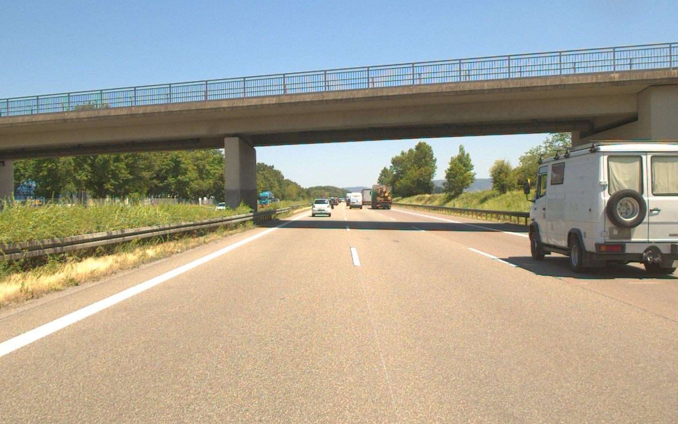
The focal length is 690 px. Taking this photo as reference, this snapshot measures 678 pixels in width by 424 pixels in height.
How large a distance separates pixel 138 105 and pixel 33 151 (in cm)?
1852

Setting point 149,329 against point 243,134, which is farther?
point 243,134

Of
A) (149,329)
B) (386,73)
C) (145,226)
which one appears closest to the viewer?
(149,329)

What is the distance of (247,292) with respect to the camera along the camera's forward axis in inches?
451

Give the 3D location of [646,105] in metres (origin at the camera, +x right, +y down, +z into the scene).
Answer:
(14.62, -4.82, 32.50)

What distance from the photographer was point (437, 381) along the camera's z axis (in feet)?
19.2

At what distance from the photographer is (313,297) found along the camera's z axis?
35.6 feet

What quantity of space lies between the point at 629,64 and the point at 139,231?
26095mm

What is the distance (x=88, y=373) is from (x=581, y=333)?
17.8 ft

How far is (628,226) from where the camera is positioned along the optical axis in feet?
41.6

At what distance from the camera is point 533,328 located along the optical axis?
27.2ft

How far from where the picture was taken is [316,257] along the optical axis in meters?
18.6

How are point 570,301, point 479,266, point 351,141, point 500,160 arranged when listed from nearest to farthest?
1. point 570,301
2. point 479,266
3. point 351,141
4. point 500,160

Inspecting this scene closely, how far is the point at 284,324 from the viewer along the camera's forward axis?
8594 mm

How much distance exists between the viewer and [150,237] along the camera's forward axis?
2020 cm

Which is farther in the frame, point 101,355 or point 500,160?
point 500,160

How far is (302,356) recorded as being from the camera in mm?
6890

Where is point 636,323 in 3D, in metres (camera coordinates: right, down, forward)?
(3.71, 1.33, 8.59)

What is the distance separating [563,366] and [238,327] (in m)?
3.88

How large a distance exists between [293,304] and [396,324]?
6.99 feet

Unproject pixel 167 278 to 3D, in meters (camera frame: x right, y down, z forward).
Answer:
(-3.41, 1.26, 13.71)

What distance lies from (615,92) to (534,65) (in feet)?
14.0

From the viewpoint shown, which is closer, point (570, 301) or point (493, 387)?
point (493, 387)
